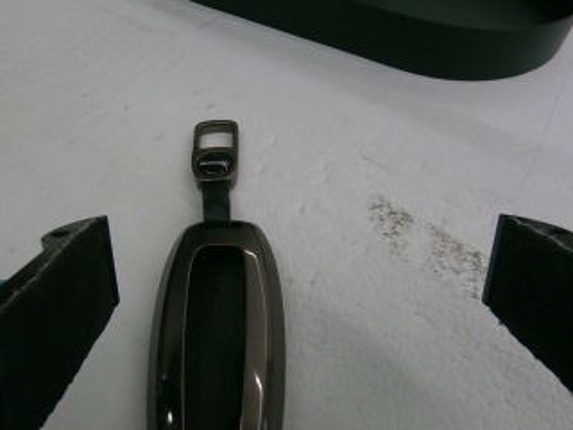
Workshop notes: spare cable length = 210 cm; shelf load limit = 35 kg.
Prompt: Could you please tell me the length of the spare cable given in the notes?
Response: The spare cable is 210 cm long.

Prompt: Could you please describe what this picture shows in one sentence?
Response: A dark, rounded object with a shiny metallic rim and a short strap ending in a metal loop lies on a scuffed white surface between two black gripper fingers, with part of a dark green tray-like item behind it.

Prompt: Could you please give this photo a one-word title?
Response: Gripper

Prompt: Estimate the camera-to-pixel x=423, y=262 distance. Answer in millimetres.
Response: Approx. 151 mm.

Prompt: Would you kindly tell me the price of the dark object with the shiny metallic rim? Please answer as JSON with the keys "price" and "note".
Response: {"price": null, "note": "The price can't be told from the photo."}

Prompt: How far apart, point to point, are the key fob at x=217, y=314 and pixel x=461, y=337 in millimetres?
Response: Approx. 82 mm.

